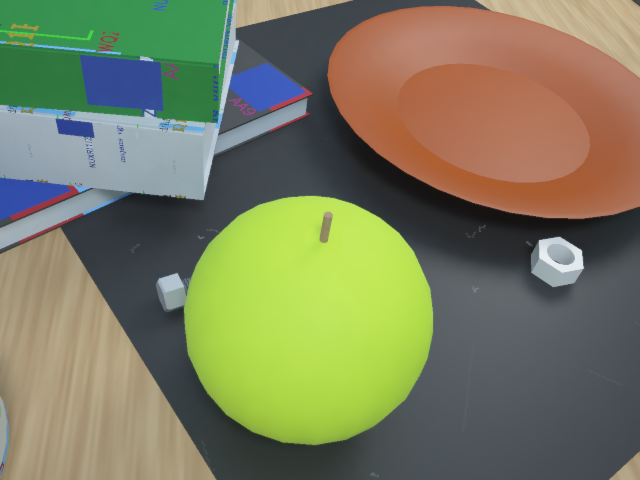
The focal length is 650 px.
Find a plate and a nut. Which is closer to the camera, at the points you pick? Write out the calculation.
Plate: at (494, 109), depth: about 36.8 cm
Nut: at (561, 256), depth: about 29.3 cm
Comparison: 29.3 < 36.8
Closer to the camera: nut
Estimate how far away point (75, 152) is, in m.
0.257
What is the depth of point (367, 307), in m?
0.177
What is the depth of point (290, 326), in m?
0.172
